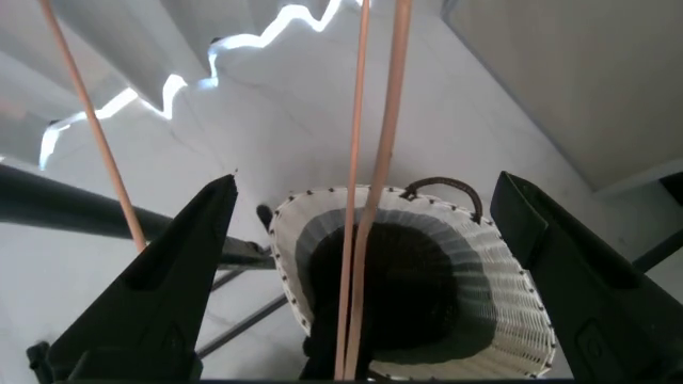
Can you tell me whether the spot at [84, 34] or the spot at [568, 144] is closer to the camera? The spot at [84, 34]
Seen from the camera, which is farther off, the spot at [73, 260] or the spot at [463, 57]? The spot at [463, 57]
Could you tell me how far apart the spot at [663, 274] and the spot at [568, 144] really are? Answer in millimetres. 447 mm
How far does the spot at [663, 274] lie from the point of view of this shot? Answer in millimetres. 961 mm
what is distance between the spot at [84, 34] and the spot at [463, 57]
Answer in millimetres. 1097 mm
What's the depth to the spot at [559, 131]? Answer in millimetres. 1069 mm
